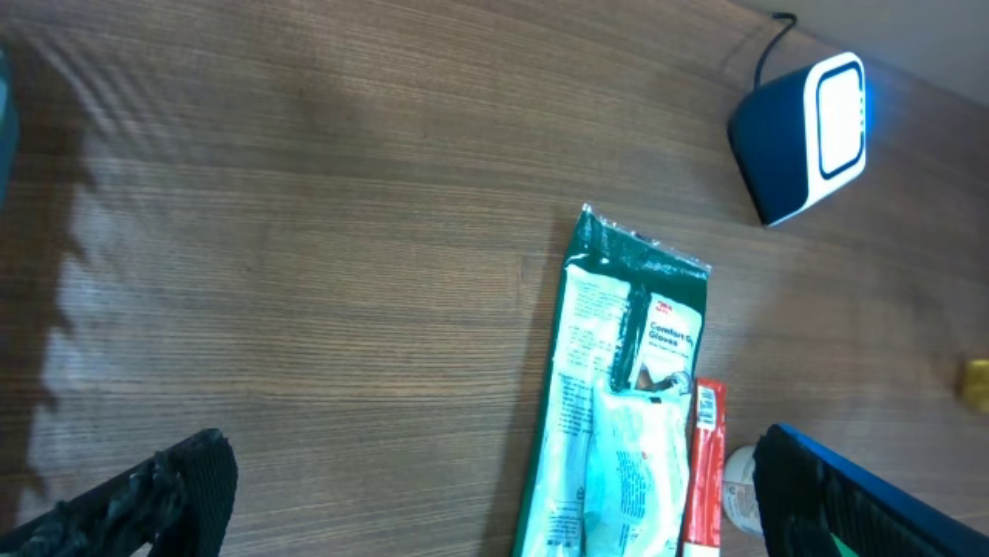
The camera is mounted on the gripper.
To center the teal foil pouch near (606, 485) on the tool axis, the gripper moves 0.069 m right and 0.183 m down.
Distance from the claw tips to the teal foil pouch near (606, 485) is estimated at 0.250 m.
